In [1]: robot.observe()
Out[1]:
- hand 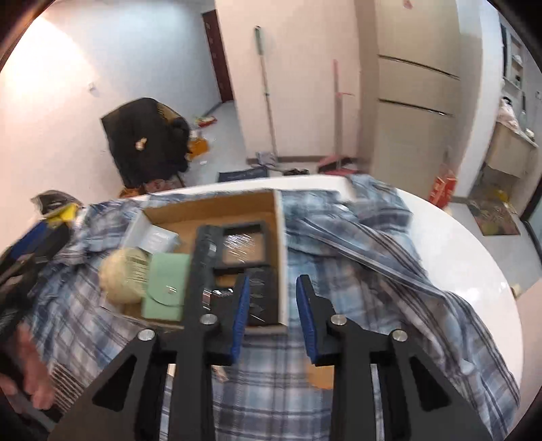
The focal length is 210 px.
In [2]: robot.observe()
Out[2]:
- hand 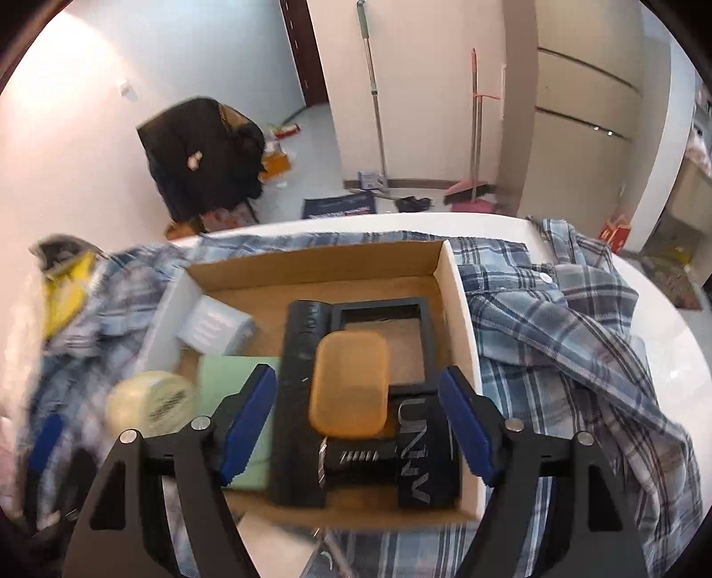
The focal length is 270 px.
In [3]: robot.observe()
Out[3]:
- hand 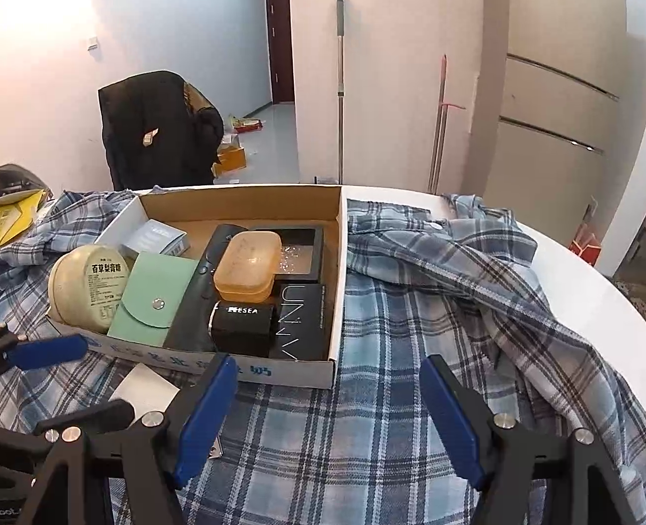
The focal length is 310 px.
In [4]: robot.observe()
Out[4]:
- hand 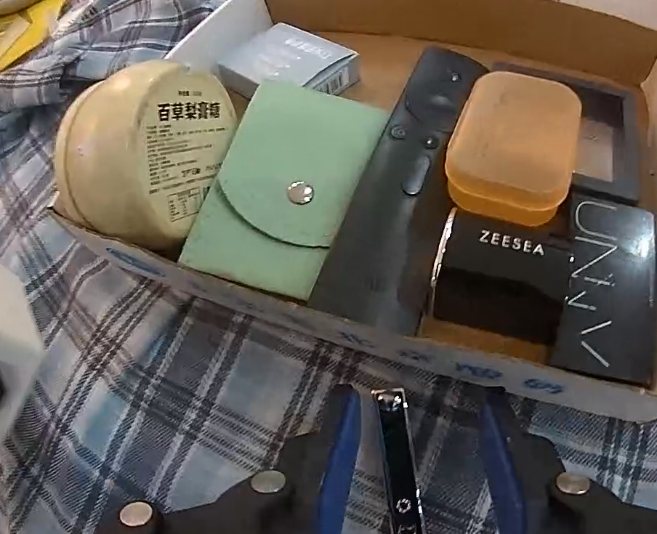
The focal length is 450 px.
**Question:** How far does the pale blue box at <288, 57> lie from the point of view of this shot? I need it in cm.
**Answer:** Roughly 21.0 cm.

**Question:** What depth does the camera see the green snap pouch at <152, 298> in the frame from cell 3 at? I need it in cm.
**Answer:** Roughly 21.9 cm.

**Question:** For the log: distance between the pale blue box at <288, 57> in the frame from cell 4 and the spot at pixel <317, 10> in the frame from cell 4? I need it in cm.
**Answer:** Roughly 5.5 cm.

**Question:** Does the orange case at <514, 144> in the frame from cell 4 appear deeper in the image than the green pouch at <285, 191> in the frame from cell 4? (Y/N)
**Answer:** N.

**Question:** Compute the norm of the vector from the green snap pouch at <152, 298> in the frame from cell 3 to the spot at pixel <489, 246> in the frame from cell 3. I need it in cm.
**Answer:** Roughly 29.2 cm.

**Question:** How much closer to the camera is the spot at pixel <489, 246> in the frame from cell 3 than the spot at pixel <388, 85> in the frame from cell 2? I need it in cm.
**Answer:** 82.3 cm.

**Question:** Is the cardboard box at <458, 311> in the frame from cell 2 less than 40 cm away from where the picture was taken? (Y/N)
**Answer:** Y.

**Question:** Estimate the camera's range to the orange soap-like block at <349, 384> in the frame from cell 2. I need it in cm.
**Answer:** Roughly 14.4 cm.

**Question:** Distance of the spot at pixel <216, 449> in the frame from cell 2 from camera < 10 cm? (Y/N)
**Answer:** Y.

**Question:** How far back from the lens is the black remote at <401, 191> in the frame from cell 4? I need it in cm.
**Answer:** Roughly 16.1 cm.

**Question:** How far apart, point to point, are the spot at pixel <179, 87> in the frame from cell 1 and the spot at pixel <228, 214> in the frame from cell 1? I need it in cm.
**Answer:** Roughly 315.1 cm.

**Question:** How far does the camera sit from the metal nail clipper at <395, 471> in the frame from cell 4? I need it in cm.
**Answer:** Roughly 12.4 cm.

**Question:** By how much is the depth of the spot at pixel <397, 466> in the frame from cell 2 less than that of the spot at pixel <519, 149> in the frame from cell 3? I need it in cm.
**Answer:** 80.7 cm.

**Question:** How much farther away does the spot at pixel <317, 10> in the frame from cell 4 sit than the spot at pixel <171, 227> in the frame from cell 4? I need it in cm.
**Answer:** Roughly 8.4 cm.

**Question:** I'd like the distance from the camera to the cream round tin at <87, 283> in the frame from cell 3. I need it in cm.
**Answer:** Roughly 17.8 cm.

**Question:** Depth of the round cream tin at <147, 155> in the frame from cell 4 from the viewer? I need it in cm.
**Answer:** Roughly 14.2 cm.

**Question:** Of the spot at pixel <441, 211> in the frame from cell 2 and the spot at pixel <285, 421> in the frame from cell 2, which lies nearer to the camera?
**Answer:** The spot at pixel <285, 421> in the frame from cell 2.

